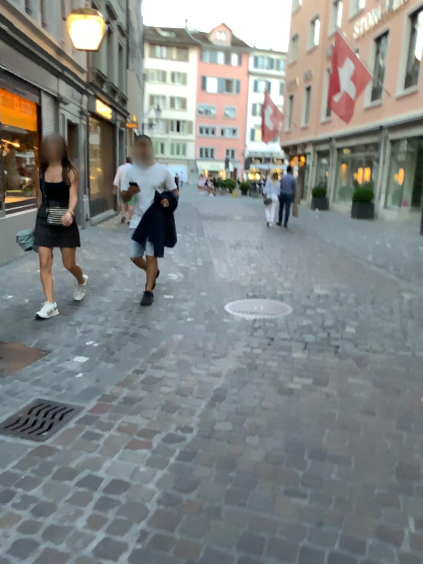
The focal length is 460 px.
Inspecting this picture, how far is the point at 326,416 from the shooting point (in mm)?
2586

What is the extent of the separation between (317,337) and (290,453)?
1.87 m

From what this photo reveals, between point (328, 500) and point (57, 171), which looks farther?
point (57, 171)

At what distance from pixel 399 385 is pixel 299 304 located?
2030 mm

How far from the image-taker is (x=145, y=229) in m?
4.61

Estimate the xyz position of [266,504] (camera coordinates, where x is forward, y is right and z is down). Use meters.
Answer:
(1.87, 0.22, 0.92)

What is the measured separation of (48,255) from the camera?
429 centimetres

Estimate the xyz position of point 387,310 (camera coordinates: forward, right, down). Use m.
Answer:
(4.78, 1.82, 0.36)

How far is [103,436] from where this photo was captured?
7.64ft

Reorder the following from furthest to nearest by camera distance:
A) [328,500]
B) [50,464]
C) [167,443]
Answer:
[167,443] > [50,464] > [328,500]

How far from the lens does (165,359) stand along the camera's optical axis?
3.37 meters

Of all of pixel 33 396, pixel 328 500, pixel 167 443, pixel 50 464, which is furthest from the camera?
pixel 33 396

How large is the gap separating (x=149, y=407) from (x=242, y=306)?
2331mm

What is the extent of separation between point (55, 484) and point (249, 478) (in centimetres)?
82

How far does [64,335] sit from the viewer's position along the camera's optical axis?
3.77 meters

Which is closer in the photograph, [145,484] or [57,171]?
[145,484]

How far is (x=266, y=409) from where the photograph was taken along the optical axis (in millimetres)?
2639

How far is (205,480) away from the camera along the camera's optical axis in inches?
78.8

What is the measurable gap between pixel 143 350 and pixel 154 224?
148cm

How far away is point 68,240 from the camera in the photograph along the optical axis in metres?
4.36

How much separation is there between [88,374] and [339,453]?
5.47 feet

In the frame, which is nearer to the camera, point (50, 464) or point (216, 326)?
point (50, 464)

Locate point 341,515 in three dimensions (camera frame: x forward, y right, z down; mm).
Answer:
(1823, 514, 941)
